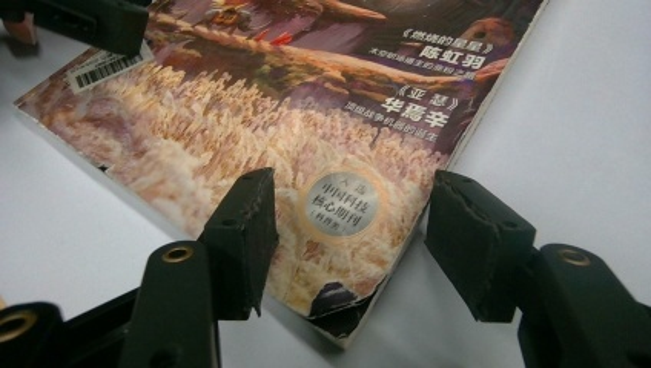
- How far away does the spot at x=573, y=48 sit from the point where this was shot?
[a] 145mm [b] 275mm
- a
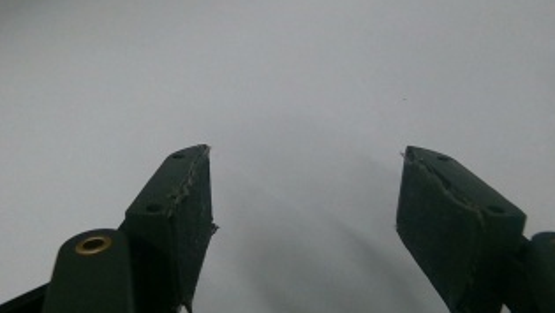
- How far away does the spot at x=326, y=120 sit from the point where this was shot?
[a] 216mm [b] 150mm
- b
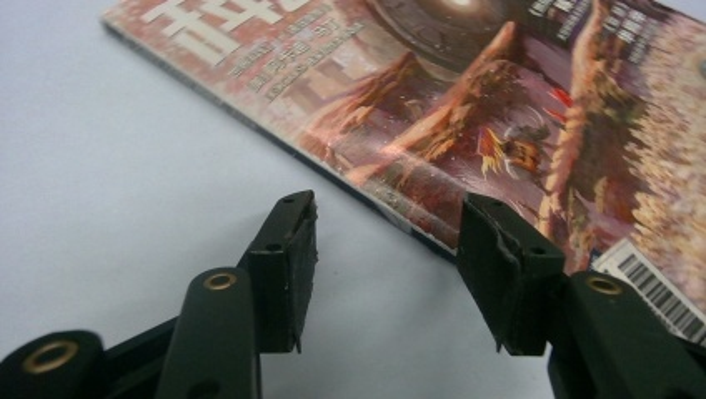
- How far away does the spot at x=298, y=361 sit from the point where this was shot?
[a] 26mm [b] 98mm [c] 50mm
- b
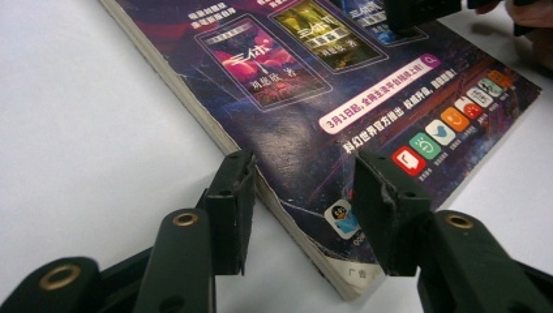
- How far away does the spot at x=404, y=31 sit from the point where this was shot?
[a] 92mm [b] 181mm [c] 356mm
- b
